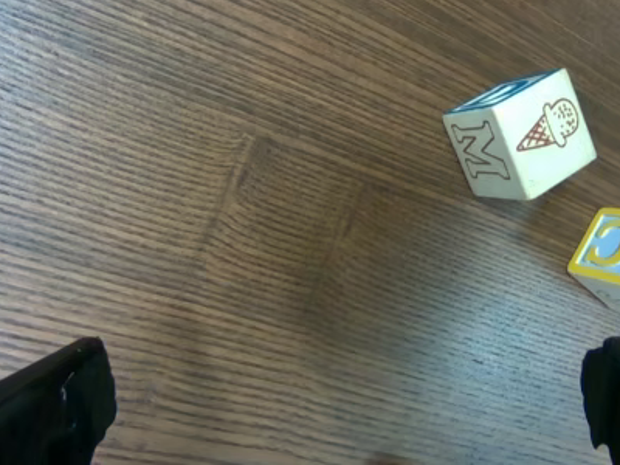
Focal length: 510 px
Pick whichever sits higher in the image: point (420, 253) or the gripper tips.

point (420, 253)

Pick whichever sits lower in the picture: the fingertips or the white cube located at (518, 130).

the fingertips

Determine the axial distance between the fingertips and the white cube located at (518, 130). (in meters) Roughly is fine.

around 0.07 meters

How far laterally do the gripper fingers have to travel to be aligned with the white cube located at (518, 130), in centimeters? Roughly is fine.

right: 5 centimeters

